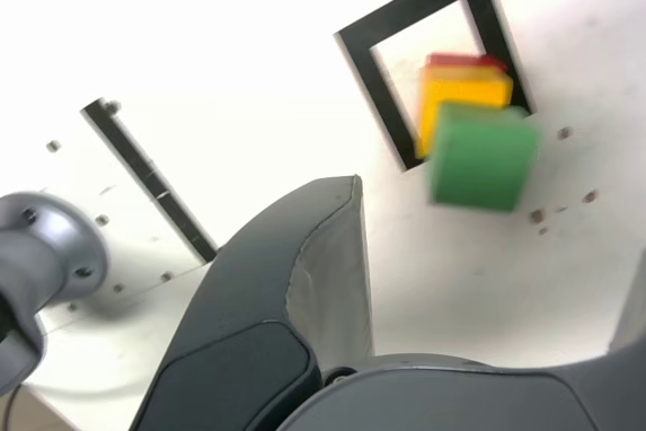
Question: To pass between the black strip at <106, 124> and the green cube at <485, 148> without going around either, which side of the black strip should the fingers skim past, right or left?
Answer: right

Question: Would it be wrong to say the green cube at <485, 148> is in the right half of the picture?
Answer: no

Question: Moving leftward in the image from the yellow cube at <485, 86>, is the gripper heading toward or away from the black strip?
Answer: toward

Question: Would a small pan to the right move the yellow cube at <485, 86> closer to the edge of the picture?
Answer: no

